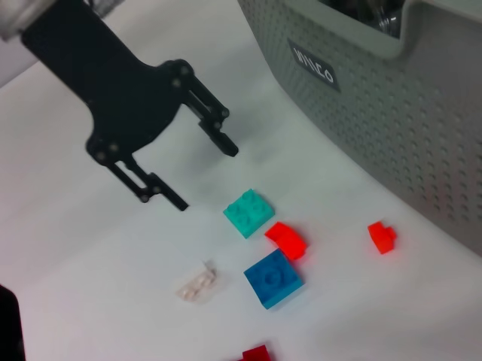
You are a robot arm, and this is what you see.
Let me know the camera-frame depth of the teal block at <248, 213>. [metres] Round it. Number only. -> 0.37
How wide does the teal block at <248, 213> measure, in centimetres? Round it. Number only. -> 3
